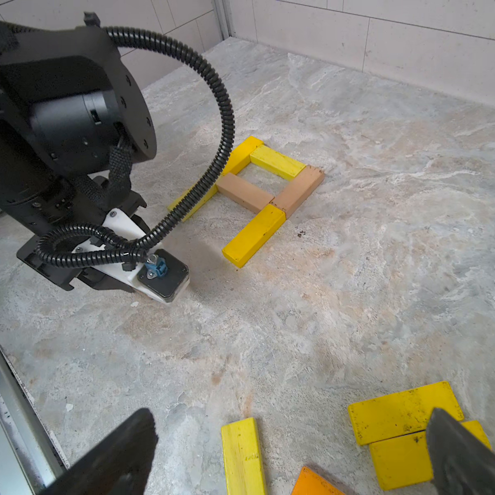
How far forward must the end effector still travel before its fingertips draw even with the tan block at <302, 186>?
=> Approximately 332 millimeters
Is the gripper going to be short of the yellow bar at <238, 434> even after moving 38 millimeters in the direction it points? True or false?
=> True
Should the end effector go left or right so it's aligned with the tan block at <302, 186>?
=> Right
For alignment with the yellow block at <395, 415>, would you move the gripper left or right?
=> Right
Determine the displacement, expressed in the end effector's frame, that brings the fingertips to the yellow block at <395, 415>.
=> Right 92 millimeters / down 126 millimeters / forward 95 millimeters
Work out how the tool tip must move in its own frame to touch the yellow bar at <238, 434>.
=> Left 42 millimeters / down 143 millimeters / forward 90 millimeters
